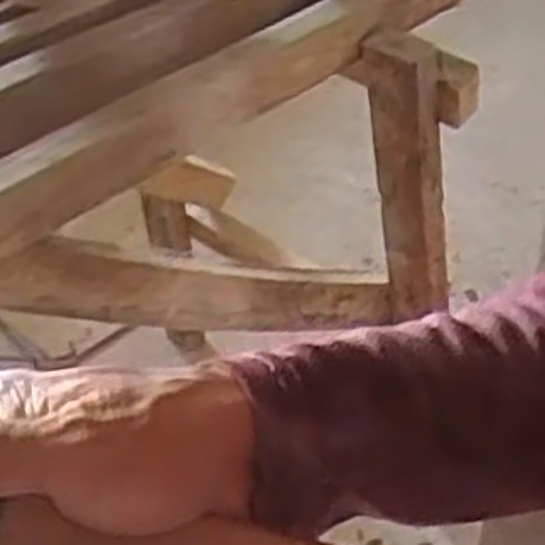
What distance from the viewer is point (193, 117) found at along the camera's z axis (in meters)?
0.87

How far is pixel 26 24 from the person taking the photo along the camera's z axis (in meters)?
0.90

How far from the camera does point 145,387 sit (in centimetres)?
33.3

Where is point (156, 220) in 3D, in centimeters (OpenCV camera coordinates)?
(-15.3, -7.0, 144.0)

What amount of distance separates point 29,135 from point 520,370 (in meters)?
0.57

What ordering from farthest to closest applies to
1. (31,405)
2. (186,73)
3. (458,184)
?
(458,184) → (186,73) → (31,405)

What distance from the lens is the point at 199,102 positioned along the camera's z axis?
0.87m

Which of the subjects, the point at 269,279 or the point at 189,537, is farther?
the point at 269,279

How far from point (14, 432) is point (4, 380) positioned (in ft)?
0.11

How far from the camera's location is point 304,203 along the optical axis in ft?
6.49

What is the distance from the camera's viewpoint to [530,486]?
42.1cm

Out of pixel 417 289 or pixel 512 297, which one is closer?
pixel 512 297

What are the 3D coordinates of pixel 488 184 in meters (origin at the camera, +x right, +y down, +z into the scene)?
(0.419, -0.170, 2.069)

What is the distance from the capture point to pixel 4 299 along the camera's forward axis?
84.1 cm

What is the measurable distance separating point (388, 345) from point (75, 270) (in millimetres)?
541

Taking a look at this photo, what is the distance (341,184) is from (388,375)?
1.68 m

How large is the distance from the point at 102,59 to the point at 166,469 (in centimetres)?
62.1

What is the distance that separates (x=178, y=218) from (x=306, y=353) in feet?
3.64

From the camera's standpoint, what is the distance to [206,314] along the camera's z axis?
1.02 meters

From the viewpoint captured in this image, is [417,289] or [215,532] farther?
[417,289]

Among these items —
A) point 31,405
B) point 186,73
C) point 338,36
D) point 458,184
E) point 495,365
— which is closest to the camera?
point 31,405

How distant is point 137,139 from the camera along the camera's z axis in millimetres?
812

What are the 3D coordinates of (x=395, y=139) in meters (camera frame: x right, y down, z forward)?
(0.119, -0.128, 1.029)
